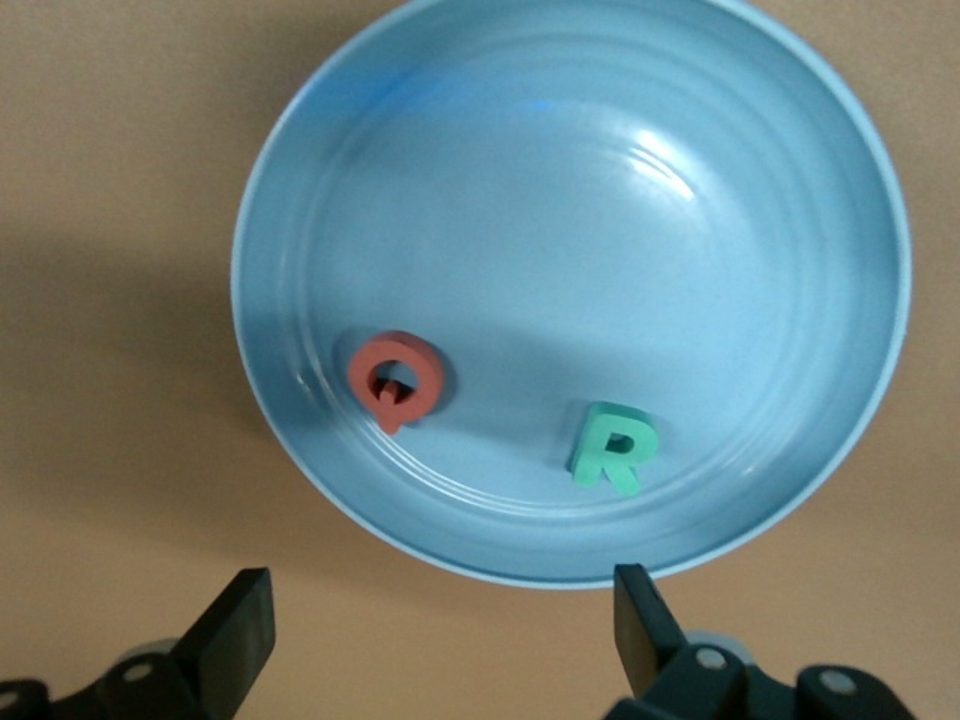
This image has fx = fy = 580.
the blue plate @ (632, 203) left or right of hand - Right.
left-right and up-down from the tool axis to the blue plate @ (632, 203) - 5.6 cm to the right; 10.6 cm up.
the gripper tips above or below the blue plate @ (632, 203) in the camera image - Below.
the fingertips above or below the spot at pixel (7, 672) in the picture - Above.
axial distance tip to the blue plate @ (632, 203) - 2.2 cm.
